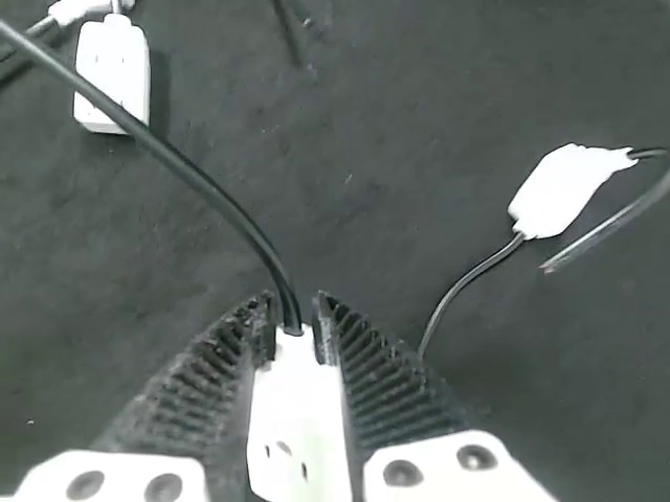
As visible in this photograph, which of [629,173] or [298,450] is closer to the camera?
[298,450]

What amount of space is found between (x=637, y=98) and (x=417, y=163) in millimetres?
158

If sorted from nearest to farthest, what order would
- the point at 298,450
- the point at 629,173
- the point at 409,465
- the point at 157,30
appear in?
the point at 409,465 → the point at 298,450 → the point at 157,30 → the point at 629,173

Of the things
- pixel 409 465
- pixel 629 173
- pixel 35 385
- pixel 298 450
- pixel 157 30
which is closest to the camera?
pixel 409 465

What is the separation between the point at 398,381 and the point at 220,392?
0.119 ft

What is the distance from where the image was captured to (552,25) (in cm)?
30.3

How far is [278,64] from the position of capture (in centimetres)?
26.9

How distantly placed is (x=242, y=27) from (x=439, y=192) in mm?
145

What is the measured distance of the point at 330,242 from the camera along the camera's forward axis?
0.260m

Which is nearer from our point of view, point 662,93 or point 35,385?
point 35,385

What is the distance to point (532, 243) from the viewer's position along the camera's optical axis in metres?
0.280

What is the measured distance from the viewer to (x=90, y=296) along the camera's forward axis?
0.776 ft

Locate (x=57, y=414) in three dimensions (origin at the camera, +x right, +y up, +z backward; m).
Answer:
(-0.130, -0.082, -0.228)

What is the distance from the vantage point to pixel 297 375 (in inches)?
4.96

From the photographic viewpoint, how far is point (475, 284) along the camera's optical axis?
10.68 inches

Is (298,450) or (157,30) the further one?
(157,30)

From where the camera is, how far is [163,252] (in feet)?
0.804

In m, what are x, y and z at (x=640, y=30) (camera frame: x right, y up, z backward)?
(0.207, 0.142, -0.314)

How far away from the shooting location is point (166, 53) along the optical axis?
25.9 cm

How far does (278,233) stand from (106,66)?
0.385ft

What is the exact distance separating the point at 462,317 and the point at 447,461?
0.199 meters

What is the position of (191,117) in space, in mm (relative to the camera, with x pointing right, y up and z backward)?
(-74, 68, -256)
